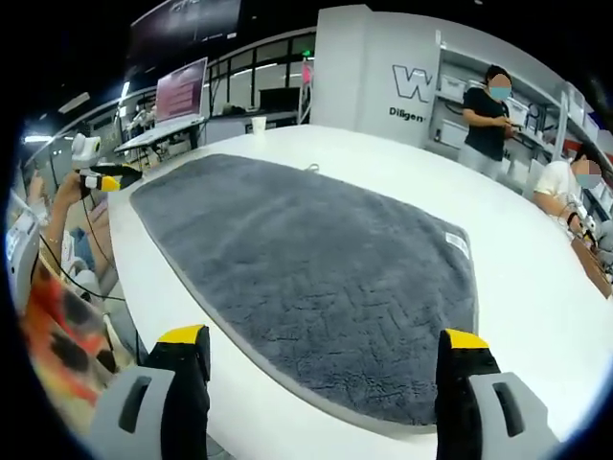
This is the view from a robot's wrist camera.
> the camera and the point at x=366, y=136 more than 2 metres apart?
No.
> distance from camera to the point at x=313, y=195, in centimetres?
34.7 centimetres.
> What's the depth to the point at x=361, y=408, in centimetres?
10.5 centimetres.
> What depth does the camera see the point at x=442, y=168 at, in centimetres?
66.0 centimetres.
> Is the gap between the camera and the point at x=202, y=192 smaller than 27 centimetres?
No.
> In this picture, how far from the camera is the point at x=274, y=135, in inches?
33.7 inches.
